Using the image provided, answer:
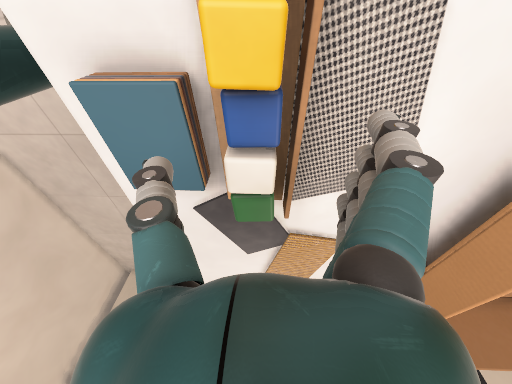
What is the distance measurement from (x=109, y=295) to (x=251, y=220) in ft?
8.737

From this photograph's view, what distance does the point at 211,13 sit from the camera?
0.408 ft

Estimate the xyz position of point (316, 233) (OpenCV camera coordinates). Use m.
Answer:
(0.146, 0.100, 0.460)

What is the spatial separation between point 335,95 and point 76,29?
1.012 ft

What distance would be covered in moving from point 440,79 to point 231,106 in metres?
0.259

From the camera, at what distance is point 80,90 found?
0.211 metres

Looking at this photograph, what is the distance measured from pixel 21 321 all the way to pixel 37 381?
530mm

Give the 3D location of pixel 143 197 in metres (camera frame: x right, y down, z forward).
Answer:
(-0.063, 0.003, 0.107)

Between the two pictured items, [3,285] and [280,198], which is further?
[3,285]

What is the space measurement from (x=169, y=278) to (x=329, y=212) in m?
0.385

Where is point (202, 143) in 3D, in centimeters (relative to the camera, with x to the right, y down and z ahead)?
(-8.3, -7.5, 29.6)

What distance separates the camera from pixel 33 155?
121.4 centimetres

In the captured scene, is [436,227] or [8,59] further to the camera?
[8,59]

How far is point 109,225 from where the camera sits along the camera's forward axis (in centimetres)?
171.2

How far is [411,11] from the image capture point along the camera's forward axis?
0.619 ft

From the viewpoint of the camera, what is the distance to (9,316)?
4.165 feet

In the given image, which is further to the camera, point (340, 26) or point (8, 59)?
point (8, 59)

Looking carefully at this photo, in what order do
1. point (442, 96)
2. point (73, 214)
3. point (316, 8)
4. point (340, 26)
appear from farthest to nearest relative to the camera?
point (73, 214), point (442, 96), point (340, 26), point (316, 8)

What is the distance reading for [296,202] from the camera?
389mm

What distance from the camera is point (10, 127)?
1.086 meters

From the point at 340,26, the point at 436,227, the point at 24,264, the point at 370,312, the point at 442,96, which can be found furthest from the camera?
the point at 24,264

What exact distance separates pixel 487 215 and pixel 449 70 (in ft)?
1.177

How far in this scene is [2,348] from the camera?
123.7cm
